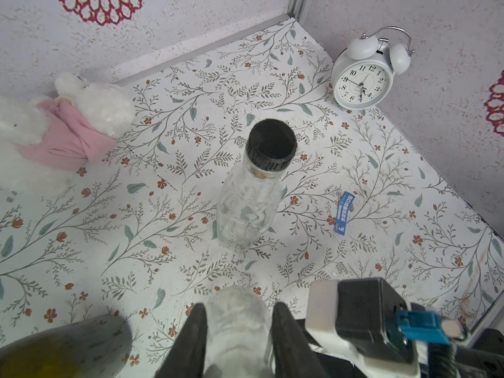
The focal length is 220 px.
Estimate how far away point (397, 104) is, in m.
0.510
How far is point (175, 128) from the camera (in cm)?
41.2
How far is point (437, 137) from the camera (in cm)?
47.7
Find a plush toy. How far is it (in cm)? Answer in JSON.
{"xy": [43, 136], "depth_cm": 28.0}
